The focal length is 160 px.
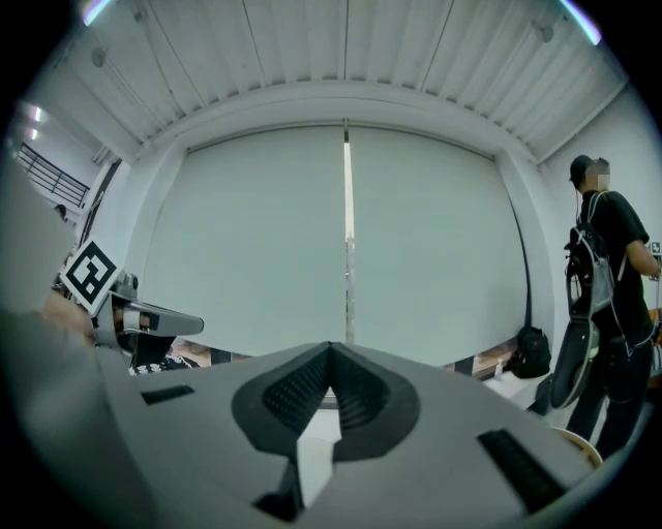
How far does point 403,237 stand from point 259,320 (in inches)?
37.95

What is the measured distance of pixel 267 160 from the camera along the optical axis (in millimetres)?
1024

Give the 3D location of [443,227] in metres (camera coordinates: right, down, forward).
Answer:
(0.736, -0.247, 0.895)

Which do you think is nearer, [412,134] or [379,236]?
[379,236]

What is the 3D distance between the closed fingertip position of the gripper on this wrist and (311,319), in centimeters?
73.3

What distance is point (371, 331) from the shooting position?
75.7 centimetres

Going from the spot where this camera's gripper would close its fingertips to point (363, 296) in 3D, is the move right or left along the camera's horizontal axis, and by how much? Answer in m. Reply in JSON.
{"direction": "right", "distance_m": 0.169}

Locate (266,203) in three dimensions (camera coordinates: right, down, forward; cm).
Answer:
(-43.5, -40.8, 94.1)

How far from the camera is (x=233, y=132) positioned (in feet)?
3.559

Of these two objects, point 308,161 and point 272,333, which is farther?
point 308,161

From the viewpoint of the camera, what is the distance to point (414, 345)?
745 mm

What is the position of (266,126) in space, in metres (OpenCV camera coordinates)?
(-0.607, -1.272, 1.084)

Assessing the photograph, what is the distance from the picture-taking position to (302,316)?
0.796 m

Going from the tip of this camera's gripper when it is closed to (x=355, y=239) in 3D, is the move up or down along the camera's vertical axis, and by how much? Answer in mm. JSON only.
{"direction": "up", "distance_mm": 199}

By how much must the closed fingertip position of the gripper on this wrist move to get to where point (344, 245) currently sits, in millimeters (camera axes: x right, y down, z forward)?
(77, -163, 762)

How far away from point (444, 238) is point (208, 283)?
1553 millimetres

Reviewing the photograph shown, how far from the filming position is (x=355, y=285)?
31.99 inches

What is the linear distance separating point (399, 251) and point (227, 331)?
1122 millimetres

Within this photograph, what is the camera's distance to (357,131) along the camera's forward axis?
1.068 meters

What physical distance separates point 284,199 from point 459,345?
145.7cm

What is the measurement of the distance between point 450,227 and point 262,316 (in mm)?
1314

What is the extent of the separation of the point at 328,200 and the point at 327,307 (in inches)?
25.08

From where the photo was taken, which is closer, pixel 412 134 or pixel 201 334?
pixel 201 334

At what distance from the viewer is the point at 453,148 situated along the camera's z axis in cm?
107.5

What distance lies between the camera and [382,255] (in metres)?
0.845
